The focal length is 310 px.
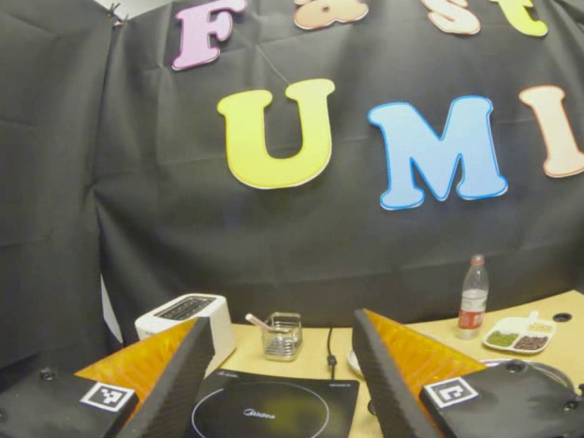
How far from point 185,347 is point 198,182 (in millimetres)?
816

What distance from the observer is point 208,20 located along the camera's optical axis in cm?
86.6

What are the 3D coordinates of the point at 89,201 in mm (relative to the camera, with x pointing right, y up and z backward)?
(-721, 51, -893)

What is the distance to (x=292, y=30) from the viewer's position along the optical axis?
0.803m

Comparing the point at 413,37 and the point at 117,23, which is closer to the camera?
the point at 413,37

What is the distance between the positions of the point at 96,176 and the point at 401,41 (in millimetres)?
1195

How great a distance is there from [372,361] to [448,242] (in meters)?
0.747

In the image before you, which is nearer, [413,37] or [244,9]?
[413,37]

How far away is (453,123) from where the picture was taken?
72.1cm

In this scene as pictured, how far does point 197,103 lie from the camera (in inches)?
34.28

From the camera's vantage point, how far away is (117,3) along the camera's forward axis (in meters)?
0.982

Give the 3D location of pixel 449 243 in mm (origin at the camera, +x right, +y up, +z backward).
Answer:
(432, -87, -741)

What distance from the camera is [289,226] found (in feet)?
2.722

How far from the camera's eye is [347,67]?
78.1 centimetres

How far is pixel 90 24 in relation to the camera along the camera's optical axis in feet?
2.712

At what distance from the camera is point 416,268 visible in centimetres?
76.6

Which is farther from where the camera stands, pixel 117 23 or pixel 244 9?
pixel 117 23

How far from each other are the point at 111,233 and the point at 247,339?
612 mm

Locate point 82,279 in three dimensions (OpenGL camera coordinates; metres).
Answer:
(-0.692, -0.253, -0.812)

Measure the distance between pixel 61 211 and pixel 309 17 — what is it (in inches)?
43.97

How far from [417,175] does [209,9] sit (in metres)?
1.037
